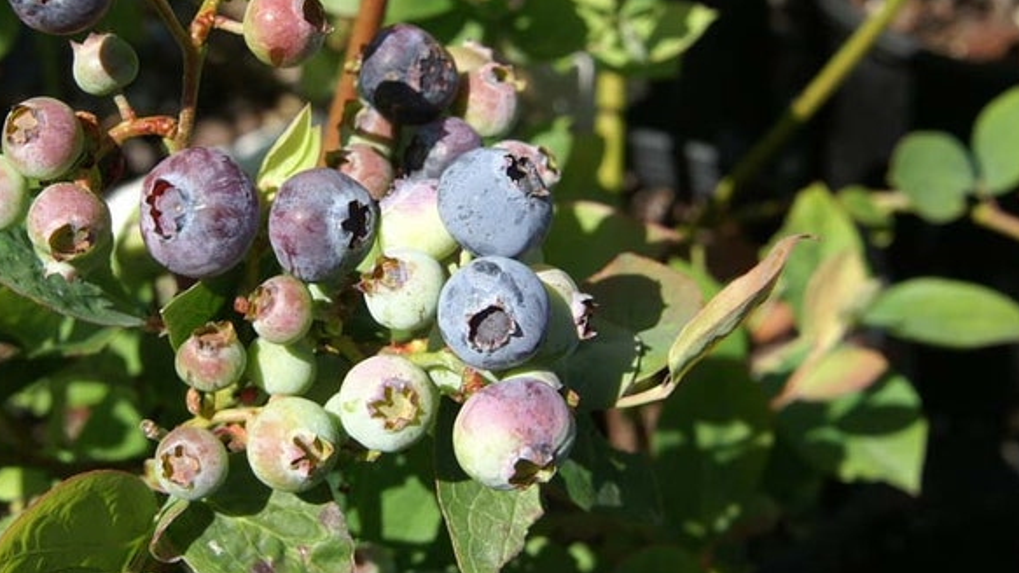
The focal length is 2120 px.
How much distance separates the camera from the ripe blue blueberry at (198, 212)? 240 mm
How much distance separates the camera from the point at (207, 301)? 258 mm
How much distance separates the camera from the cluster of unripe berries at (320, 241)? 242 mm
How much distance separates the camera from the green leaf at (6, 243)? 261 mm
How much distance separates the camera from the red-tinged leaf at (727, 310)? 243 mm
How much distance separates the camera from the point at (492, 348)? 235 mm
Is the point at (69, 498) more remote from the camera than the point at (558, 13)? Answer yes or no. No
